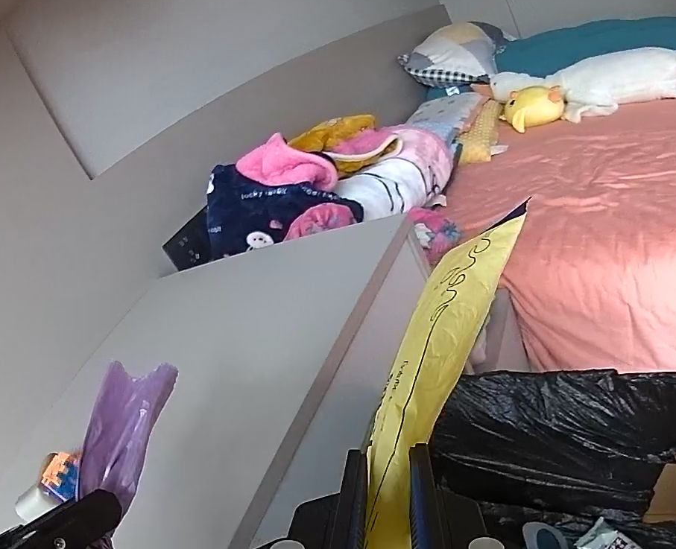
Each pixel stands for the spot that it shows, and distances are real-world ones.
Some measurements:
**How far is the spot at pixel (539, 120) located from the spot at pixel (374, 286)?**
Roughly 1196mm in a straight line.

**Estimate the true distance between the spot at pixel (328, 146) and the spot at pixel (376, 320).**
About 623mm.

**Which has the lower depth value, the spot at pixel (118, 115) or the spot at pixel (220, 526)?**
I'd say the spot at pixel (220, 526).

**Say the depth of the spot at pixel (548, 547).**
Around 350mm.

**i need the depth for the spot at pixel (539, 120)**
It's 1322mm away.

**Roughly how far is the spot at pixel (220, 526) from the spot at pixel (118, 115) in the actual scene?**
It comes to 754mm.

